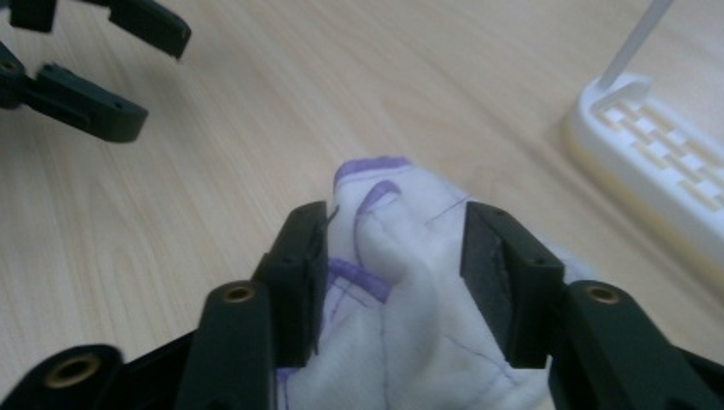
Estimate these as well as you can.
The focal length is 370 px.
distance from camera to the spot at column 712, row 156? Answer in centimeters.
21.0 centimeters
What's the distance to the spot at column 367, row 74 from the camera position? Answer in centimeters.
25.7 centimeters
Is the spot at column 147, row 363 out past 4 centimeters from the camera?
yes
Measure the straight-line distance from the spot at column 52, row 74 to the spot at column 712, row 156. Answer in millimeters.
332 millimeters
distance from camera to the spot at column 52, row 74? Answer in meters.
0.150 meters
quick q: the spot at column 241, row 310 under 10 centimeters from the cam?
yes
